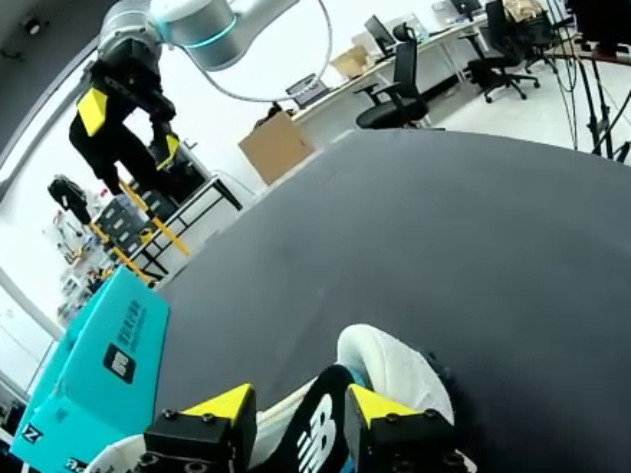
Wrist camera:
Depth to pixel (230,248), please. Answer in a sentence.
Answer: The camera is 69.7 cm from pixel (230,248).
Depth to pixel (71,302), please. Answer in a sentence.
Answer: The camera is 244.0 cm from pixel (71,302).
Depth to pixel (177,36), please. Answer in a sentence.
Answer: The camera is 36.6 cm from pixel (177,36).
